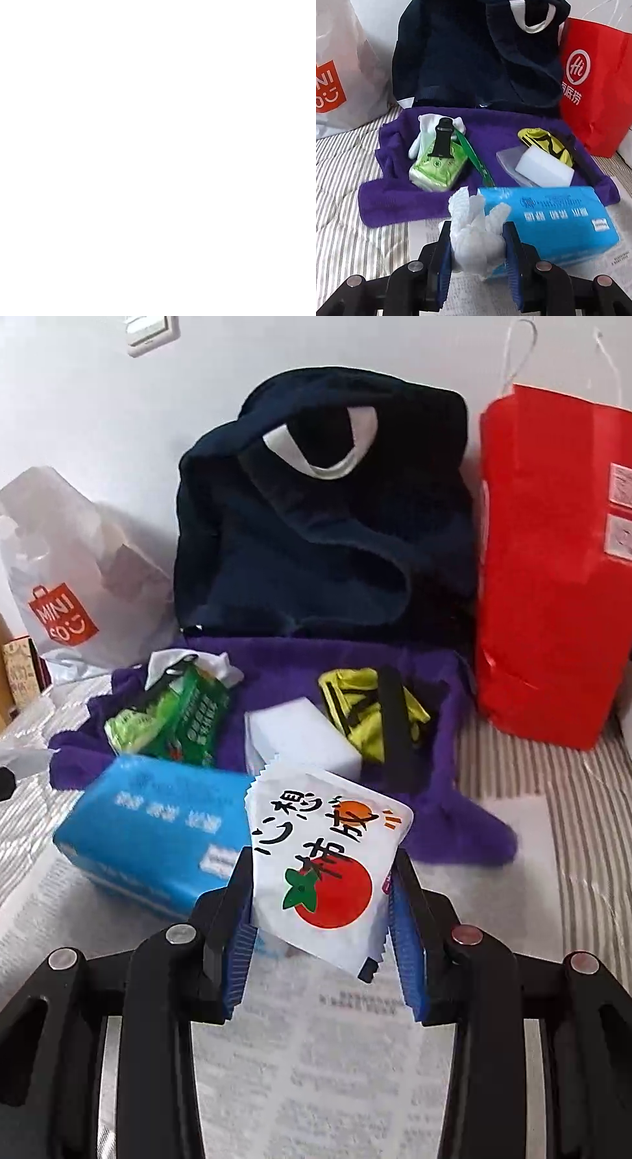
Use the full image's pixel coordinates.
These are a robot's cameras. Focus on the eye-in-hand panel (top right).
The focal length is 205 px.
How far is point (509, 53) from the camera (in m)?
0.335
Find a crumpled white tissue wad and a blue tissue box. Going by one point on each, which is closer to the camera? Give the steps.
Crumpled white tissue wad: pixel (473, 234), depth ≈ 10.6 cm
Blue tissue box: pixel (552, 220), depth ≈ 19.0 cm
Depths: 10.6 < 19.0
Closer to the camera: crumpled white tissue wad
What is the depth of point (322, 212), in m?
0.215
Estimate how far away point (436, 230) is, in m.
0.232
